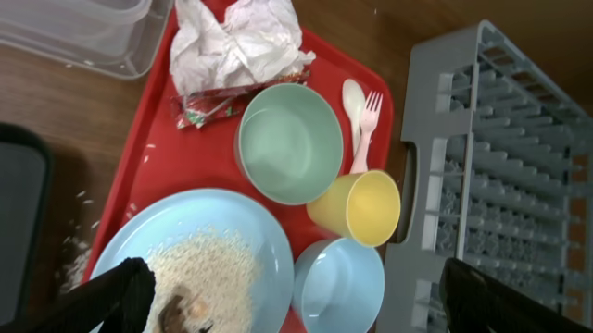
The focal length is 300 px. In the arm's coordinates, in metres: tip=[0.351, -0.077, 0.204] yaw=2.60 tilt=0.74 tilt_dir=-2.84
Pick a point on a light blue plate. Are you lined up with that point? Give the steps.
Light blue plate: pixel (196, 208)
Going straight down, the gripper lands at: (175, 215)
Offset right in the image ≈ 0.019 m
Offset up in the image ≈ 0.006 m
Image right, in the arm's axes = (cos(yaw), sin(yaw)) = (cos(2.60), sin(2.60)) = (-0.857, 0.516)
Image up, in the arm's axes = (-sin(yaw), cos(yaw)) = (-0.516, -0.857)
Move = offset right * image right + offset up * image up = 0.019 * (-0.857, 0.516) + 0.006 * (-0.516, -0.857) = (-0.019, 0.005) m
Goal = tip + move = (0.351, -0.077) + (-0.019, 0.005) = (0.332, -0.072) m
Length of the move = sqrt((-0.019)^2 + 0.005^2) = 0.01965 m
Lined up (within 0.02 m)? 0.01965 < 0.02, so yes
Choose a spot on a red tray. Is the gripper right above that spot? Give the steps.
Red tray: pixel (188, 163)
Going straight down, the gripper lands at: (175, 215)
Offset right in the image ≈ 0.011 m
Offset up in the image ≈ 0.049 m
Image right, in the arm's axes = (cos(yaw), sin(yaw)) = (cos(2.60), sin(2.60)) = (-0.857, 0.516)
Image up, in the arm's axes = (-sin(yaw), cos(yaw)) = (-0.516, -0.857)
Move = offset right * image right + offset up * image up = 0.011 * (-0.857, 0.516) + 0.049 * (-0.516, -0.857) = (-0.035, -0.036) m
Goal = tip + move = (0.351, -0.077) + (-0.035, -0.036) = (0.316, -0.113) m
Length of the move = sqrt((-0.035)^2 + (-0.036)^2) = 0.050 m
Lined up (within 0.02 m)? 0.050 >= 0.02, so no
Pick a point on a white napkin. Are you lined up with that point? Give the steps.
White napkin: pixel (235, 54)
Going straight down, the gripper lands at: (175, 215)
Offset right in the image ≈ 0.042 m
Offset up in the image ≈ 0.151 m
Image right, in the arm's axes = (cos(yaw), sin(yaw)) = (cos(2.60), sin(2.60)) = (-0.857, 0.516)
Image up, in the arm's axes = (-sin(yaw), cos(yaw)) = (-0.516, -0.857)
Move = offset right * image right + offset up * image up = 0.042 * (-0.857, 0.516) + 0.151 * (-0.516, -0.857) = (-0.114, -0.108) m
Goal = tip + move = (0.351, -0.077) + (-0.114, -0.108) = (0.237, -0.185) m
Length of the move = sqrt((-0.114)^2 + (-0.108)^2) = 0.157 m
Lined up (within 0.02 m)? 0.157 >= 0.02, so no
